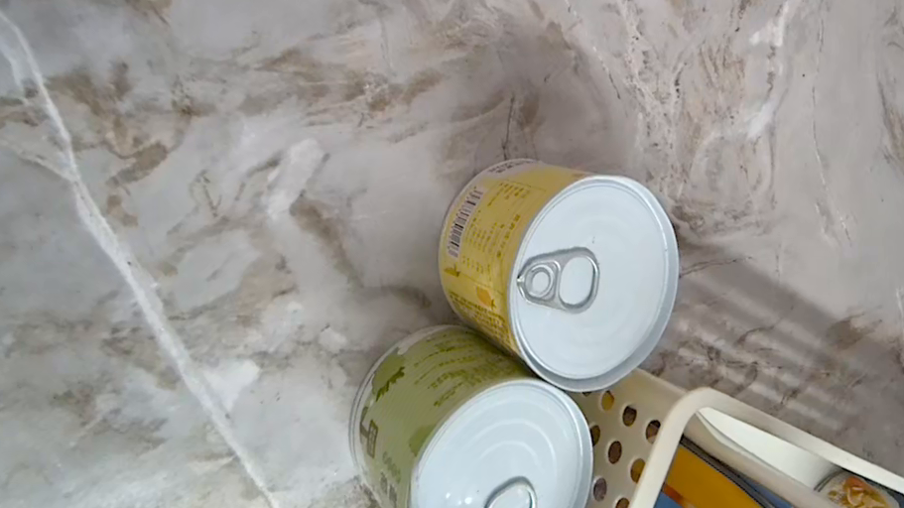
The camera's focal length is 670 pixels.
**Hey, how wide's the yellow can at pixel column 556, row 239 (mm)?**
Somewhere near 93 mm.

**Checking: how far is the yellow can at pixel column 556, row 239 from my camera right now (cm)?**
Somewhere near 23 cm.

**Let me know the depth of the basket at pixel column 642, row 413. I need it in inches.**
10 in.

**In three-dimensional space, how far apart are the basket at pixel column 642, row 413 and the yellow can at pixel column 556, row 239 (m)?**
approx 0.08 m

